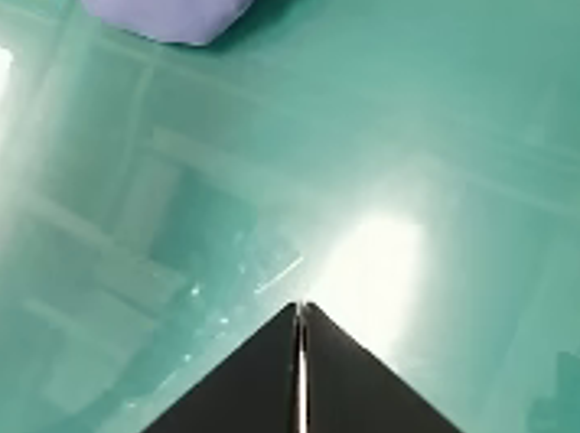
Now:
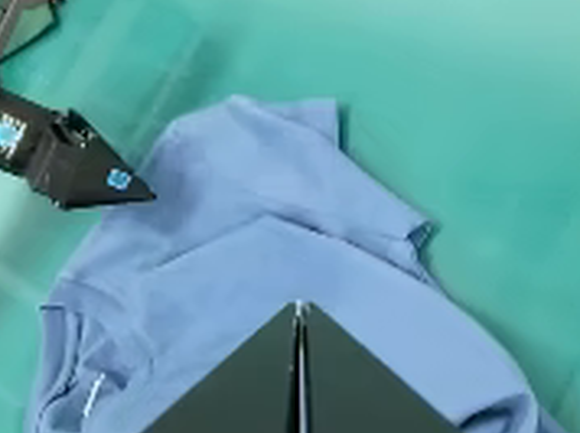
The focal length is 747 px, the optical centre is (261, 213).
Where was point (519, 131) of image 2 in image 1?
[494, 76]
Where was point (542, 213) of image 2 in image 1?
[524, 180]
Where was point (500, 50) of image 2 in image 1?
out of view
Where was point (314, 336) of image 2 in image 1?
on the gripper
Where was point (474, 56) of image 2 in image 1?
out of view
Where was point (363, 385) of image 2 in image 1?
on the gripper
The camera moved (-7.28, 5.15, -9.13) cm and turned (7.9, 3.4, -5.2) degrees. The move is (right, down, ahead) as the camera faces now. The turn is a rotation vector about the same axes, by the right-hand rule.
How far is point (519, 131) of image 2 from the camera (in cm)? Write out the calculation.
Same point in image 1: (494, 76)
Lens distortion: small
With the camera's turn undone = (494, 76) rotated by (-7.9, -3.4, 5.2) degrees = (450, 201)
Disparity in y = 201 − 131 = 70 px
Pixels from centre = 201 − 213 = -12 px
Depth = (focal length × move down − pixels from centre × move ahead) / disparity = (747 × 5.15 − (-12) × (-9.13)) / 70 = (3847.05 − 109.56) / 70 = 3737.49 / 70 = 53.4 cm
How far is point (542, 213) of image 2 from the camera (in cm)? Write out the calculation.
Same point in image 1: (524, 180)
Lens distortion: small
With the camera's turn undone = (524, 180) rotated by (-7.9, -3.4, 5.2) degrees = (474, 304)
Disparity in y = 304 − 213 = 91 px
Pixels from centre = 304 − 213 = 91 px
Depth = (focal length × move down − pixels from centre × move ahead) / disparity = (747 × 5.15 − 91 × (-9.13)) / 91 = (3847.05 − (-830.83)) / 91 = 4677.88 / 91 = 51.4 cm
